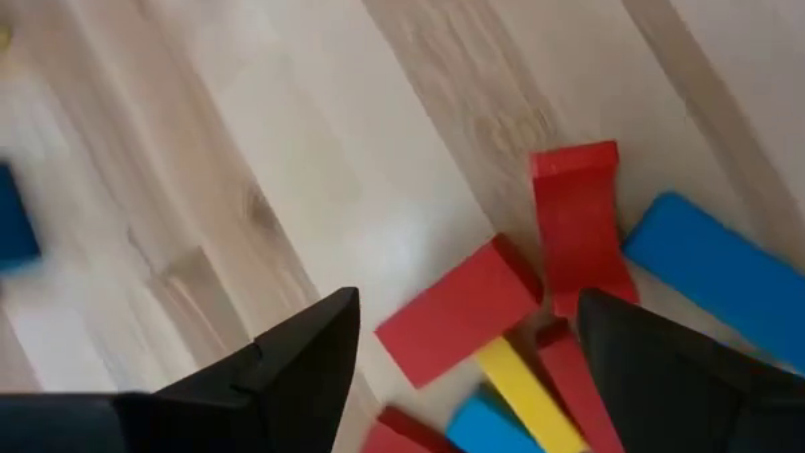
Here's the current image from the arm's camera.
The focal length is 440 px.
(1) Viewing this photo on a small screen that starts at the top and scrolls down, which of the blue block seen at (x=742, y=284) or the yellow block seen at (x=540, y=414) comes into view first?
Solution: the blue block
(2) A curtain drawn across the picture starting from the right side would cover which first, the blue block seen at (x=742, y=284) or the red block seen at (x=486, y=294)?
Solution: the blue block
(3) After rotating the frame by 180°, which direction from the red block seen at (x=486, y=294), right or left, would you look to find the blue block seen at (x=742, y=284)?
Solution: left
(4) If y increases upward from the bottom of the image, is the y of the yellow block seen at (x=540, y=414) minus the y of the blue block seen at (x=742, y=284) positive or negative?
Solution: negative
